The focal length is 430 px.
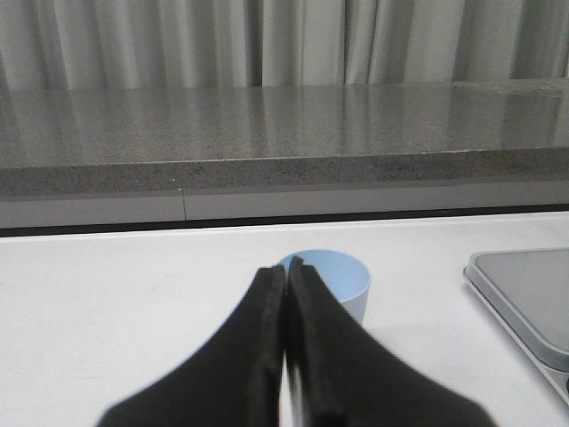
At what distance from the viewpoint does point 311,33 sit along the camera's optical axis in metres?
1.085

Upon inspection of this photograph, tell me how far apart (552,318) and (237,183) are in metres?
0.370

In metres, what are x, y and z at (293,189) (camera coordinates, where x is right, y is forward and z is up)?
(0.012, 0.585, 0.005)

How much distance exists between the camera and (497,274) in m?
0.408

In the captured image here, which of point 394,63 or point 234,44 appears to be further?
point 394,63

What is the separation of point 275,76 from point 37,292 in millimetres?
813

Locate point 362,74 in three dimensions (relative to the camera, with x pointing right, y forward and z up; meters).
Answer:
(0.199, 1.132, 0.309)

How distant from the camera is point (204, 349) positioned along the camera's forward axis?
0.078 metres

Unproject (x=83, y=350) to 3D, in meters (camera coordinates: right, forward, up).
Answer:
(-0.174, 0.378, -0.135)

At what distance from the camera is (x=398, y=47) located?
1.143 m

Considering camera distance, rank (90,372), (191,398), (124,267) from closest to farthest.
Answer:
(191,398), (90,372), (124,267)

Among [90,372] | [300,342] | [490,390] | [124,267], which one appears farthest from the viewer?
[124,267]

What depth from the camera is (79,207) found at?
0.578m

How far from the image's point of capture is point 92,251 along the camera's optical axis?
1.764 feet

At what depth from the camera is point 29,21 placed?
41.35 inches

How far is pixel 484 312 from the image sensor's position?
0.417 metres

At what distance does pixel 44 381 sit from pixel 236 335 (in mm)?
342

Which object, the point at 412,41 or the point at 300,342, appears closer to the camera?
the point at 300,342

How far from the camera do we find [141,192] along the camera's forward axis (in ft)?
1.873

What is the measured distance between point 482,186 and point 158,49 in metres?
0.851

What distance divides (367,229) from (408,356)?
22.9cm

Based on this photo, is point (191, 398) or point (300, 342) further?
point (300, 342)

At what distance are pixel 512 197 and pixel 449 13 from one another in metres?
0.667
